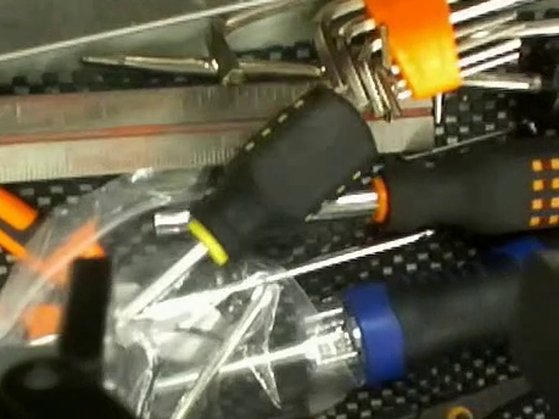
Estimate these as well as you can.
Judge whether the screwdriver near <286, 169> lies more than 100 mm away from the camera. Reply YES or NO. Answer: YES
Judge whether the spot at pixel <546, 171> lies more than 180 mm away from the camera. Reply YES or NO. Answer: YES
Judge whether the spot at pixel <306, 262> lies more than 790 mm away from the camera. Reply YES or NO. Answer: NO
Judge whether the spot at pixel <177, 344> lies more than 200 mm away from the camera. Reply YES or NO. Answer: YES
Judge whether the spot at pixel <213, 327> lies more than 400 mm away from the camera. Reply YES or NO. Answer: NO
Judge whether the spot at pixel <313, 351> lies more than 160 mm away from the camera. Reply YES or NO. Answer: YES
